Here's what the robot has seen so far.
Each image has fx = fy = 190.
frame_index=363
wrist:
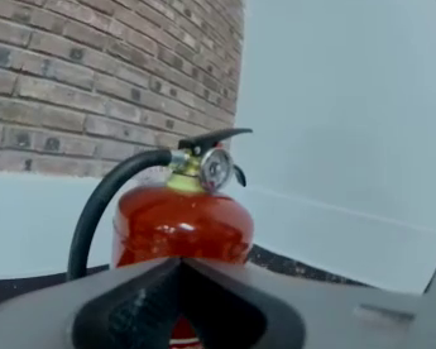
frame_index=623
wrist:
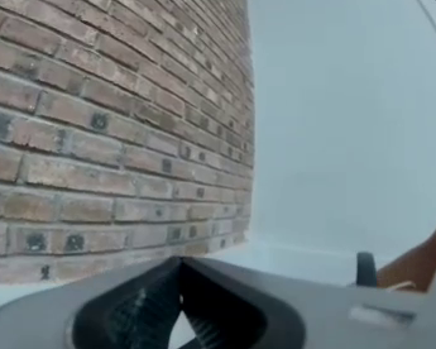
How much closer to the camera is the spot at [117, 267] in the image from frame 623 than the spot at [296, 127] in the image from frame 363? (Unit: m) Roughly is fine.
0.47 m.

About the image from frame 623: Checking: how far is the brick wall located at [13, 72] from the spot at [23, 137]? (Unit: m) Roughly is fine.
0.11 m.

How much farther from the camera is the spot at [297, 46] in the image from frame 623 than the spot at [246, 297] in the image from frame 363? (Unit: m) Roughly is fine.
0.84 m.

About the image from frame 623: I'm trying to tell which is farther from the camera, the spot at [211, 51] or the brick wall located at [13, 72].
The spot at [211, 51].

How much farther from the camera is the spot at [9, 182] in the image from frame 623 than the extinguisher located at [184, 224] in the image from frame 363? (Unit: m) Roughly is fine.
0.04 m.

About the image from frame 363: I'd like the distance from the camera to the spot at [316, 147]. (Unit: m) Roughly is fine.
0.78 m.

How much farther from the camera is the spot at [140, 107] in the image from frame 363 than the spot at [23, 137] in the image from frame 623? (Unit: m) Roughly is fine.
0.33 m.

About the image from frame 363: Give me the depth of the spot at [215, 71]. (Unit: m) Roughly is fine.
0.78 m.

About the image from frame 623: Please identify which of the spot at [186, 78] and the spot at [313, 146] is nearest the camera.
The spot at [186, 78].

